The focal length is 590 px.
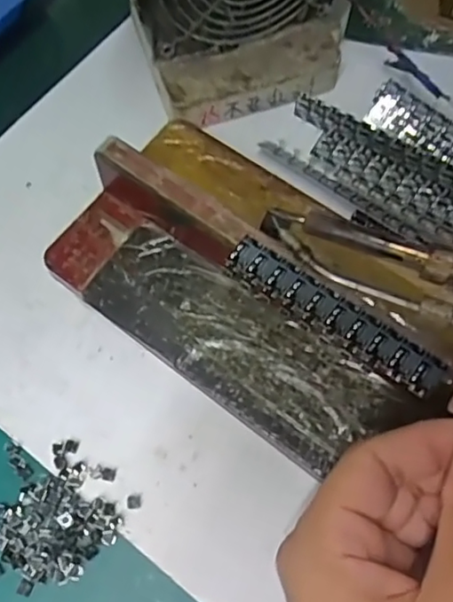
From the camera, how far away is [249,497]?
29.7 cm

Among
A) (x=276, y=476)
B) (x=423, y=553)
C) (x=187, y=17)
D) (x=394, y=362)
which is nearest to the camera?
(x=423, y=553)

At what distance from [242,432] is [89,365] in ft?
0.300

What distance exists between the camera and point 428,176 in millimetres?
356

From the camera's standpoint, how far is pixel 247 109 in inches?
15.24

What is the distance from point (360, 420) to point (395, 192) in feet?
0.464

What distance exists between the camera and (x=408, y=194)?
1.172 ft

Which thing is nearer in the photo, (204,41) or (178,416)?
(178,416)

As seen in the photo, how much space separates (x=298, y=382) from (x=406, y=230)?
0.117m

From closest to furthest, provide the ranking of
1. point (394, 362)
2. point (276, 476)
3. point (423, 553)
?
point (423, 553) < point (394, 362) < point (276, 476)

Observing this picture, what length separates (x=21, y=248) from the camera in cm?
34.7

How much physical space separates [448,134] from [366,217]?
70 mm

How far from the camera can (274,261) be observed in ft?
0.924

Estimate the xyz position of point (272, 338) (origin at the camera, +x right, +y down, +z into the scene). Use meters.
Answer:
(0.024, 0.020, 0.315)

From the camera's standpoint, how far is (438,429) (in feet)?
0.693

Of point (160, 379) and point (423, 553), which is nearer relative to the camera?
point (423, 553)

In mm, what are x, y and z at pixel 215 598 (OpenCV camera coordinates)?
(-6, 142, 279)

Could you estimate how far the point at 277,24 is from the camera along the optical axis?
0.380 meters

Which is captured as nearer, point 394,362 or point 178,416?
point 394,362

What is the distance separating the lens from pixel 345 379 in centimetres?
30.8

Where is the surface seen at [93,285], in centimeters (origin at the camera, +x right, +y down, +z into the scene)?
(-7.4, -0.8, 32.5)

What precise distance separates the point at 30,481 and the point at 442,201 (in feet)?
0.906

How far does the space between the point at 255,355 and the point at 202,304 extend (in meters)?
0.041
